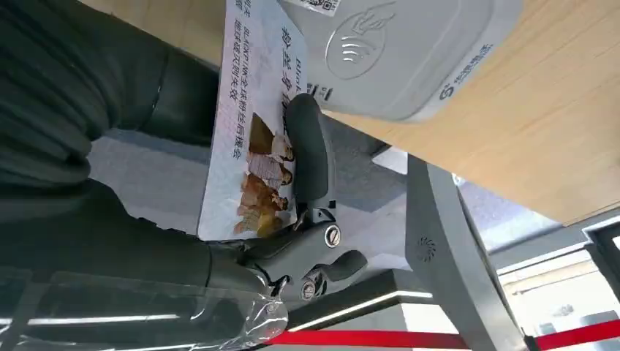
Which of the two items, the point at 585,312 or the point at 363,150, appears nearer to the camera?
the point at 363,150

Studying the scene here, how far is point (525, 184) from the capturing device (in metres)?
0.340

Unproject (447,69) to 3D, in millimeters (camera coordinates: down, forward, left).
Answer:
(-57, 164, -71)

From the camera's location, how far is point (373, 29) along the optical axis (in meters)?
0.139

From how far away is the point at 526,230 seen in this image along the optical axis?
8.696 ft

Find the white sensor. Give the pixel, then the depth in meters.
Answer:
(398, 47), 0.148 meters

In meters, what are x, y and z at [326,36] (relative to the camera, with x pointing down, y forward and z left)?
(-0.062, 0.139, -0.007)

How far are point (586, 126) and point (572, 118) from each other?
0.077 feet

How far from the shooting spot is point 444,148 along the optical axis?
26.4 centimetres

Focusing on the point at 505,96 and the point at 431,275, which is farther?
the point at 431,275

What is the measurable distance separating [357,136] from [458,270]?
2.149ft

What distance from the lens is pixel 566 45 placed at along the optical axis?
7.33 inches

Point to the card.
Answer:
[251, 140]

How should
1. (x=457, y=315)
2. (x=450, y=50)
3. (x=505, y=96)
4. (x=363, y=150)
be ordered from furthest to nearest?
(x=363, y=150) → (x=457, y=315) → (x=505, y=96) → (x=450, y=50)

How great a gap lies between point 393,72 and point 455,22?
0.034m

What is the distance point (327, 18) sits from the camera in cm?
13.3

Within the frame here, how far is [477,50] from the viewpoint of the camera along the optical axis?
15.8cm

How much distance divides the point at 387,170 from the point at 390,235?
35.86 inches

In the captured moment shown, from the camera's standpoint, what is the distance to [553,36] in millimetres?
179
